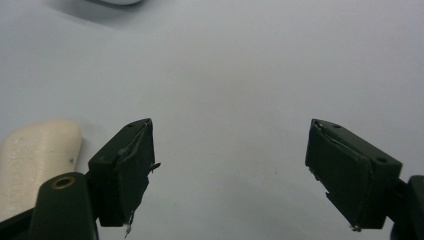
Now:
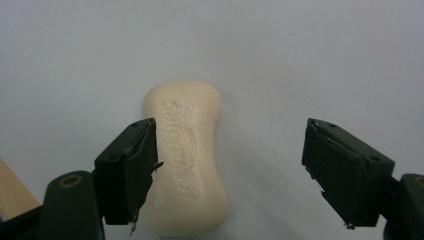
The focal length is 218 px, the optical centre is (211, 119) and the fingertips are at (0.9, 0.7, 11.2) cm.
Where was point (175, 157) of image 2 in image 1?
[13, 187]
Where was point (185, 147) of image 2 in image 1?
[25, 176]
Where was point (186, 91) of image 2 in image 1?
[37, 127]
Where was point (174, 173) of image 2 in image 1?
[8, 202]
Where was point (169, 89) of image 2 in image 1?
[21, 129]
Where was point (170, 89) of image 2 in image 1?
[22, 129]
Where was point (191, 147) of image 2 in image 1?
[31, 175]
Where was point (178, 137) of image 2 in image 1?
[20, 168]
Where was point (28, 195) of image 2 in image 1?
out of view
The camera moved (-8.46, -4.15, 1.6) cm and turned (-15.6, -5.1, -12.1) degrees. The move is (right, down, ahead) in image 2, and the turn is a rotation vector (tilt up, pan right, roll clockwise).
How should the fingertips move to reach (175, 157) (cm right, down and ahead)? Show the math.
In image 1: (13, 187)
Lens distortion: small
Without the rotation = (13, 187) rotated by (15.6, 5.1, 12.1) degrees = (46, 87)
Disparity in x = 46 − 175 = -129 px
Pixels from centre = 46 − 211 = -165 px
Depth = (focal length × move right − pixels from centre × move ahead) ÷ disparity = (218 × (-8.46) − (-165) × 1.6) ÷ (-129) = (-1844.28 − (-264)) ÷ (-129) = -1580.28 ÷ (-129) = 12.3 cm
Right of the camera = (x − centre x) × depth ÷ focal length = (175 − 211) × 12.3 ÷ 218 = -2.0 cm
Down from the camera = (y − centre y) × depth ÷ focal length = (157 − 119) × 12.3 ÷ 218 = 2.1 cm
Offset = (right, down, depth) − fingertips = (-2.0, 2.1, 12.3) − (0.9, 0.7, 11.2) = (-2.9, 1.4, 1.1) cm
Is that point where the fingertips would close? maybe
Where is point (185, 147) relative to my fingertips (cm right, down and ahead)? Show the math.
In image 1: (25, 176)
Lens distortion: small
Without the rotation = (25, 176) rotated by (15.6, 5.1, 12.1) degrees = (57, 79)
Disparity in x = 57 − 185 = -128 px
Pixels from centre = 57 − 211 = -154 px
Depth = (focal length × move right − pixels from centre × move ahead) ÷ disparity = (218 × (-8.46) − (-154) × 1.6) ÷ (-128) = (-1844.28 − (-246.4)) ÷ (-128) = -1597.88 ÷ (-128) = 12.5 cm
Right of the camera = (x − centre x) × depth ÷ focal length = (185 − 211) × 12.5 ÷ 218 = -1.5 cm
Down from the camera = (y − centre y) × depth ÷ focal length = (147 − 119) × 12.5 ÷ 218 = 1.6 cm
Offset = (right, down, depth) − fingertips = (-1.5, 1.6, 12.5) − (0.9, 0.7, 11.2) = (-2.4, 0.9, 1.3) cm
Is that point where the fingertips would close? maybe
